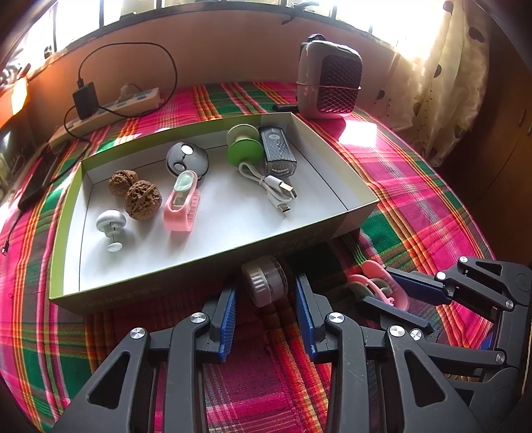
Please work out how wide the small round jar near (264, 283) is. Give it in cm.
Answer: Roughly 2.1 cm.
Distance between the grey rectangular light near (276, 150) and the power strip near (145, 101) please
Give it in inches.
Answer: Roughly 11.0 in.
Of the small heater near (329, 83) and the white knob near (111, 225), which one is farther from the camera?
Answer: the small heater
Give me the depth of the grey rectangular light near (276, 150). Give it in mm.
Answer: Roughly 177 mm.
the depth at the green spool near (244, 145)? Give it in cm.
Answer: Approximately 16.9 cm.
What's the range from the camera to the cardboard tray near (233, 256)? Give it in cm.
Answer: Roughly 10.7 cm from the viewpoint.
